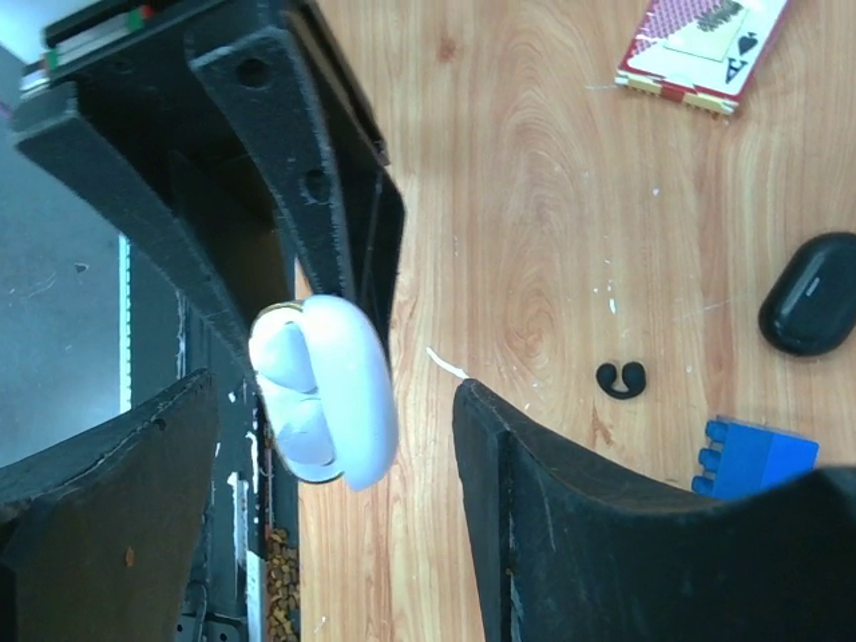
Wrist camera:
**From fingertips to the black oval charging case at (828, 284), what's the distance, in centimetres? Roughly is fine. Answer in a sentence.**
It's 28 cm.

